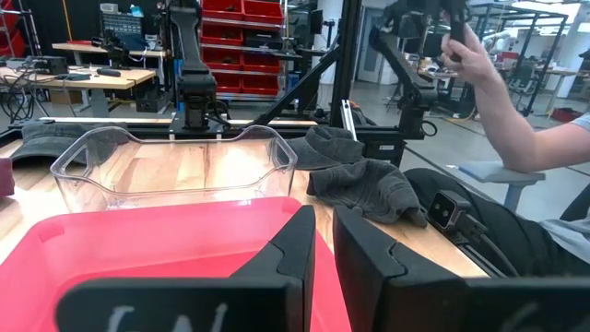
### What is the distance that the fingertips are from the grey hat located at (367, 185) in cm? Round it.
approximately 39 cm

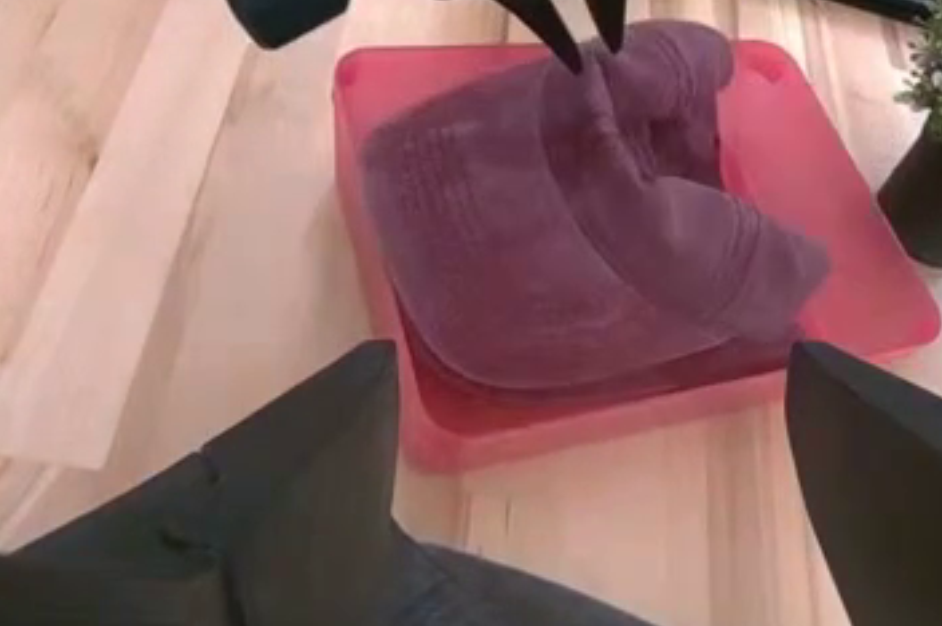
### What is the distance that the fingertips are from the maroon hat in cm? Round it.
approximately 23 cm

